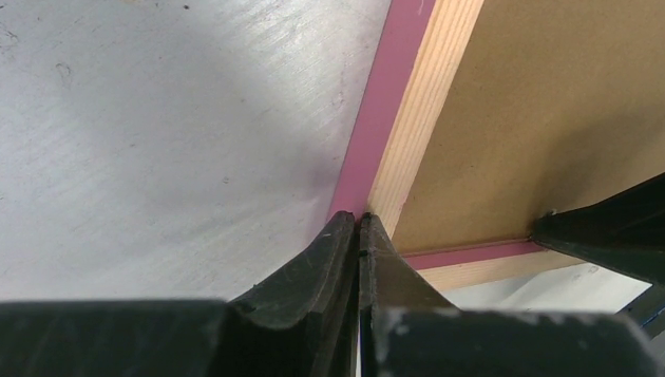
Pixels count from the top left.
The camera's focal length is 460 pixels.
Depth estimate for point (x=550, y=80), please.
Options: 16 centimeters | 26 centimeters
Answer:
16 centimeters
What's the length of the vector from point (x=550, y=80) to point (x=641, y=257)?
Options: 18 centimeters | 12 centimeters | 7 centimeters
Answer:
7 centimeters
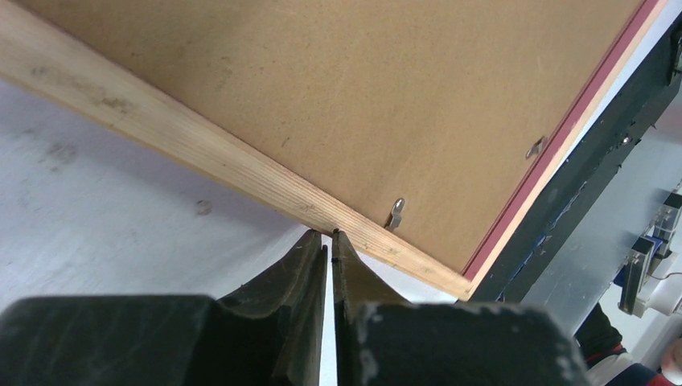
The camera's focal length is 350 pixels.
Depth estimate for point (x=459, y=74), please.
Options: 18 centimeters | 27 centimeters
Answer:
18 centimeters
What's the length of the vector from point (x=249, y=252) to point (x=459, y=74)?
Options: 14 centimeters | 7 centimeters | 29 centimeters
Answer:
14 centimeters
